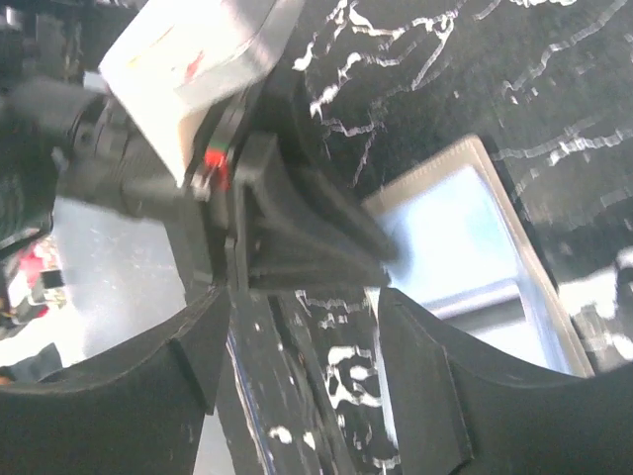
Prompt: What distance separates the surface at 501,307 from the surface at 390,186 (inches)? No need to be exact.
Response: 4 inches

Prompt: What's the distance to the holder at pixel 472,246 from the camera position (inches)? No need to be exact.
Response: 9 inches

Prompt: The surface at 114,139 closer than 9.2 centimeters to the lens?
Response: no

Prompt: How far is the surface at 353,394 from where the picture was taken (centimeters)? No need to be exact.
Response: 29 centimeters

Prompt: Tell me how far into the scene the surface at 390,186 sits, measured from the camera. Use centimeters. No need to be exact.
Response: 25 centimeters

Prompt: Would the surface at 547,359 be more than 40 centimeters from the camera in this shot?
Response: no

